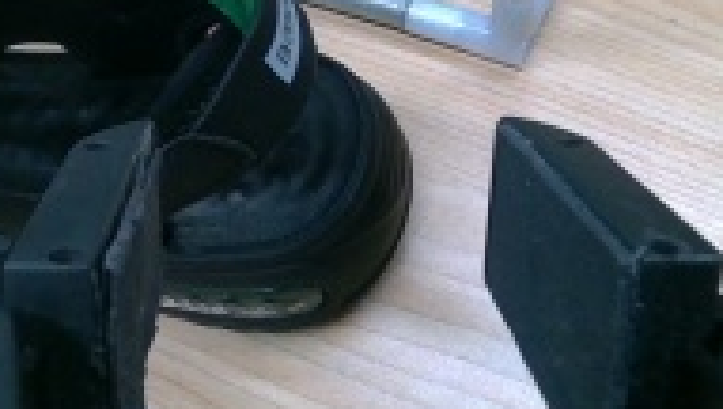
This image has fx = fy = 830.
<question>does the camera sit more than 0.4 metres from the spot at (39, 172)</question>
<answer>no</answer>
<question>Distance of the spot at (274, 301) relative to the spot at (39, 172)? (Unit: m) Just the number.</question>
<answer>0.062</answer>
<question>Out of the spot at (581, 164) and the spot at (645, 81), which is closer in?</question>
<answer>spot at (581, 164)</answer>
